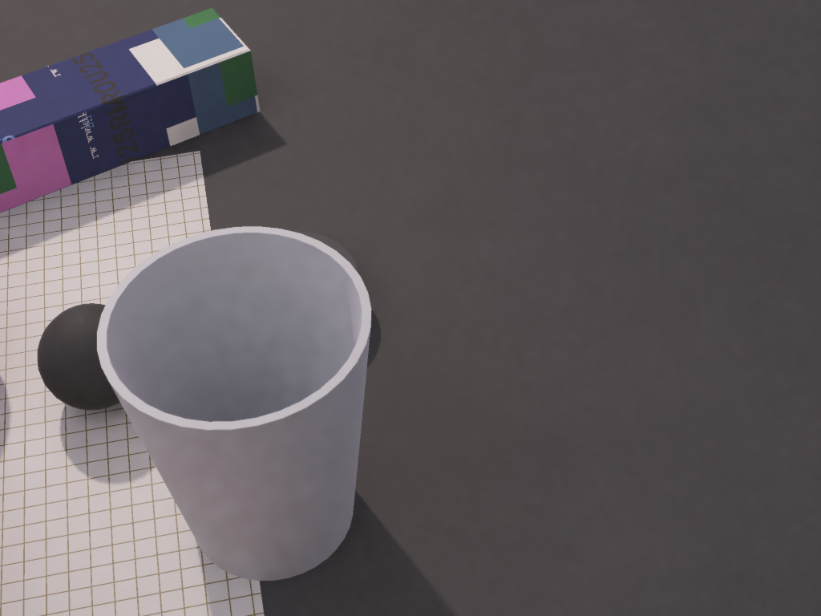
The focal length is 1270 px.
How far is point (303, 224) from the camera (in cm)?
59.0
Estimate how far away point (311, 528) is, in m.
0.440
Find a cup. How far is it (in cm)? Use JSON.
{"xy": [240, 361], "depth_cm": 46.9}
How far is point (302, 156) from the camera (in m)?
0.624
